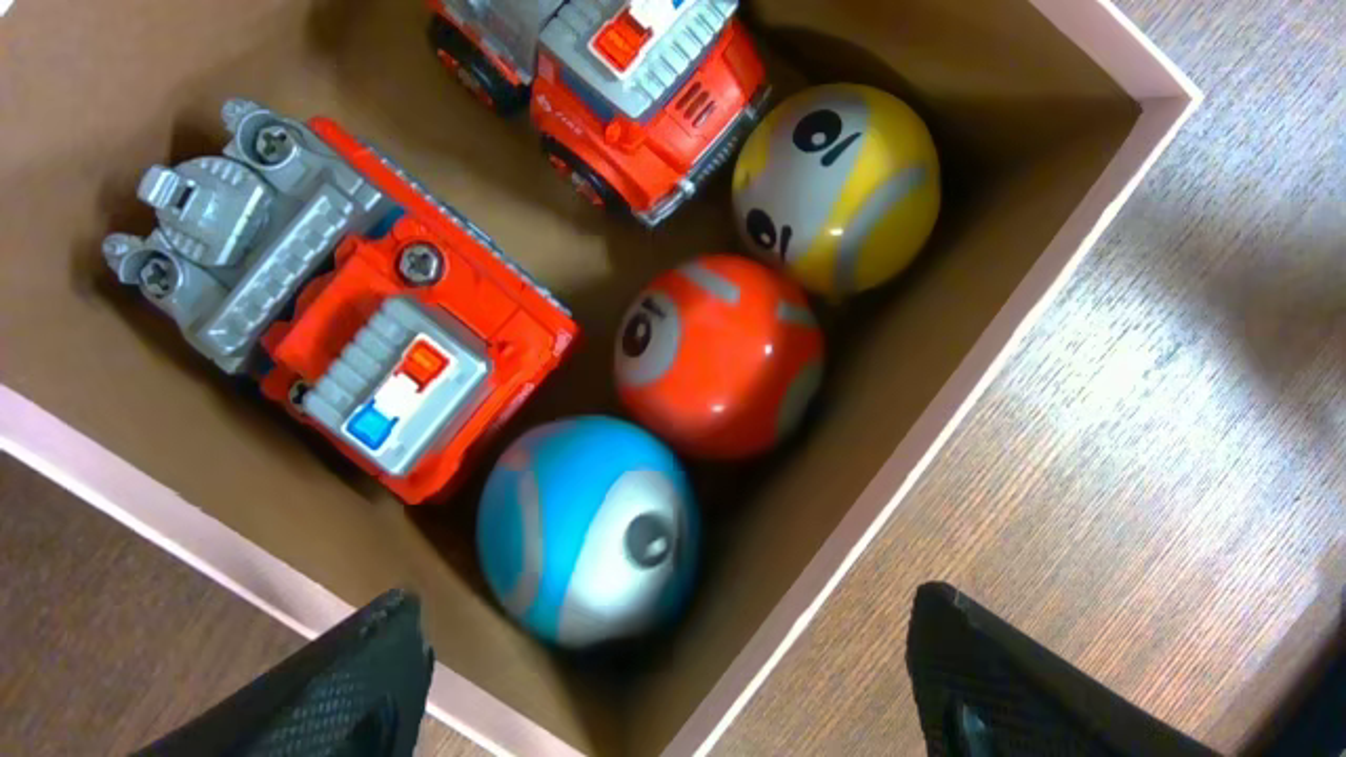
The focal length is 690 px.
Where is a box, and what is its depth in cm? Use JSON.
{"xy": [1054, 97], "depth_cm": 15.8}
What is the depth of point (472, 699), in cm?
13.9
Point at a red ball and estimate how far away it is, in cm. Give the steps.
Pixel: (722, 335)
Edges: (638, 296), (802, 413)
Apparent span = √((802 - 638)² + (413 - 296)²) = 201 px
True span ≈ 5.6 cm
Distance from the camera = focal length × true span / apparent span = 690 × 5.6 / 201 = 19.2 cm
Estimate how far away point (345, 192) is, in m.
0.154
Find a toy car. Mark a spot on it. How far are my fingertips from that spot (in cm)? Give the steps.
Where the fingertips would meet: at (669, 621), depth ≈ 9.5 cm
Toy car: at (329, 282), depth ≈ 15.1 cm
Forward = object depth - fingertip depth = 15.1 - 9.5 = 5.6 cm
Right of the fingertips ≈ -7.7 cm
Down from the fingertips ≈ -5.5 cm
Distance = √(forward² + right² + down²) = √(5.6² + (-7.7)² + (-5.5)²) = 11.0 cm
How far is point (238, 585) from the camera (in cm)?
12.7
